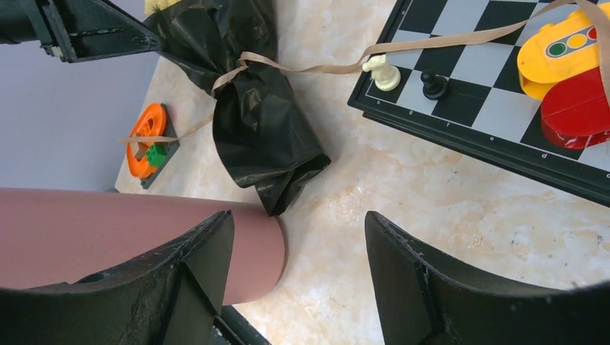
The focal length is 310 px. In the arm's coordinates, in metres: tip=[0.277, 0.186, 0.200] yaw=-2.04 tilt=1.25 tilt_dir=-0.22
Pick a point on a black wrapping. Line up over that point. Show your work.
Black wrapping: pixel (274, 157)
Where the gripper would land: (417, 244)
Gap right in the image ≈ -0.124 m
Gap up in the image ≈ 0.094 m
Image right, in the arm's axes = (cos(yaw), sin(yaw)) = (cos(-2.04), sin(-2.04)) = (-0.452, -0.892)
Image up, in the arm's axes = (-sin(yaw), cos(yaw)) = (0.892, -0.452)
Move = gap right * image right + gap up * image up = -0.124 * (-0.452, -0.892) + 0.094 * (0.892, -0.452) = (0.140, 0.068) m
Target = tip + move = (0.277, 0.186) + (0.140, 0.068) = (0.417, 0.254) m
Distance to move = sqrt(0.140^2 + 0.068^2) = 0.156 m
Lined up before moving (within 0.02 m)? 0.156 >= 0.02, so no
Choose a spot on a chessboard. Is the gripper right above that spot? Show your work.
Chessboard: pixel (481, 121)
Where the gripper would land: (417, 244)
Gap right in the image ≈ 0.074 m
Gap up in the image ≈ 0.089 m
Image right, in the arm's axes = (cos(yaw), sin(yaw)) = (cos(-2.04), sin(-2.04)) = (-0.452, -0.892)
Image up, in the arm's axes = (-sin(yaw), cos(yaw)) = (0.892, -0.452)
Move = gap right * image right + gap up * image up = 0.074 * (-0.452, -0.892) + 0.089 * (0.892, -0.452) = (0.046, -0.106) m
Target = tip + move = (0.277, 0.186) + (0.046, -0.106) = (0.323, 0.080) m
Distance to move = sqrt(0.046^2 + (-0.106)^2) = 0.116 m
Lined up (within 0.02 m)? 0.116 >= 0.02, so no
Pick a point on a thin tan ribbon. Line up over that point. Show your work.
Thin tan ribbon: pixel (477, 37)
Where the gripper would land: (417, 244)
Gap right in the image ≈ 0.082 m
Gap up in the image ≈ 0.163 m
Image right, in the arm's axes = (cos(yaw), sin(yaw)) = (cos(-2.04), sin(-2.04)) = (-0.452, -0.892)
Image up, in the arm's axes = (-sin(yaw), cos(yaw)) = (0.892, -0.452)
Move = gap right * image right + gap up * image up = 0.082 * (-0.452, -0.892) + 0.163 * (0.892, -0.452) = (0.108, -0.147) m
Target = tip + move = (0.277, 0.186) + (0.108, -0.147) = (0.385, 0.039) m
Distance to move = sqrt(0.108^2 + (-0.147)^2) = 0.182 m
Lined up before moving (within 0.02 m)? 0.182 >= 0.02, so no
